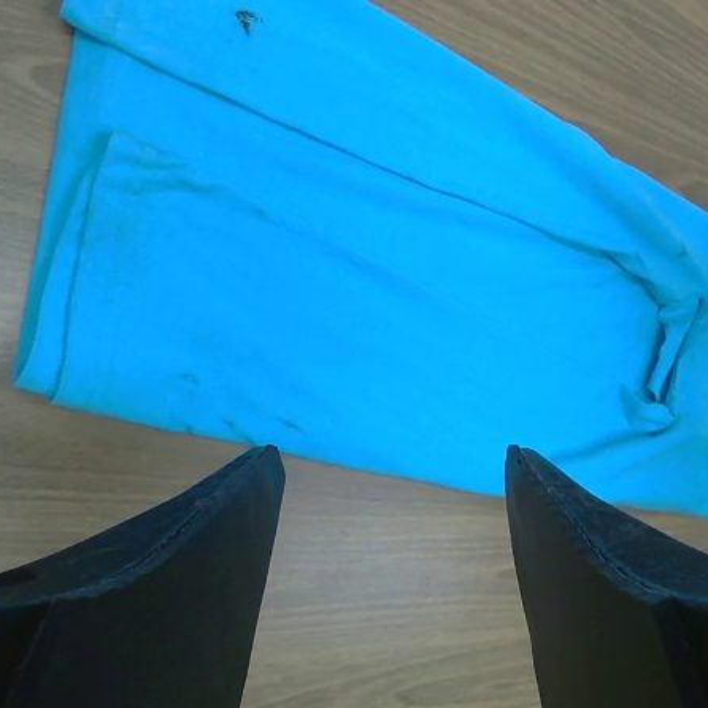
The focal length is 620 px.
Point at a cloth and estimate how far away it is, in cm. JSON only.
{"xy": [326, 246], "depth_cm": 31.3}
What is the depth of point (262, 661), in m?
0.308
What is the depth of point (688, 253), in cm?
44.6
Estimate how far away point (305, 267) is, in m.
0.308
